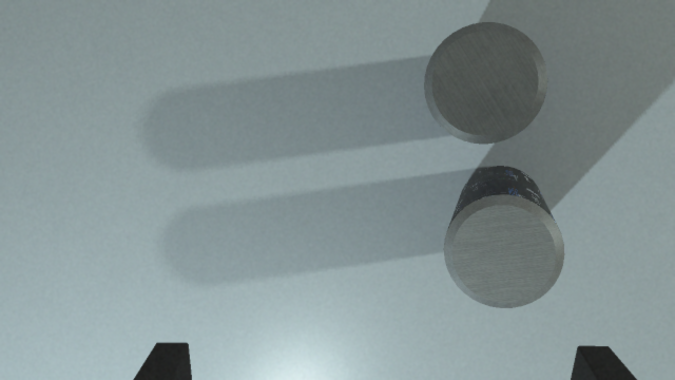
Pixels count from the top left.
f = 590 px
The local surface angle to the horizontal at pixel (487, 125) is 0°.
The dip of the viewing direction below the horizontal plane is 73°.
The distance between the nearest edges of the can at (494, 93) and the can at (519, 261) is 23mm.
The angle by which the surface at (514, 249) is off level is 0°.
